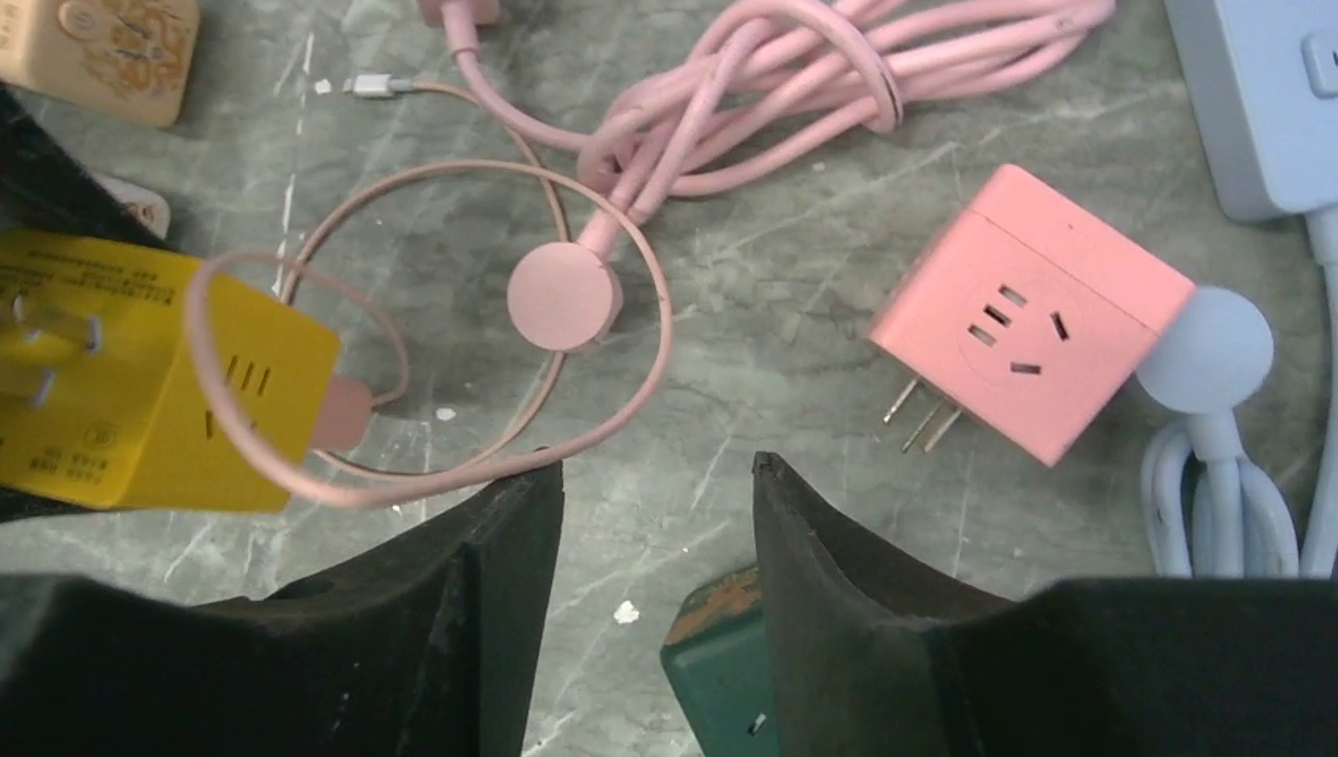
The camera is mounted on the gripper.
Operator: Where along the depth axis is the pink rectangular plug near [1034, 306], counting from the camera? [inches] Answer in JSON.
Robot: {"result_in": 7.0}
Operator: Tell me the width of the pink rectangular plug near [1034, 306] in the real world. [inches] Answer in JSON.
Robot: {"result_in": 2.4}
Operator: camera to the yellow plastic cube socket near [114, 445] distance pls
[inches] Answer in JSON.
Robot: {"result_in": 6.0}
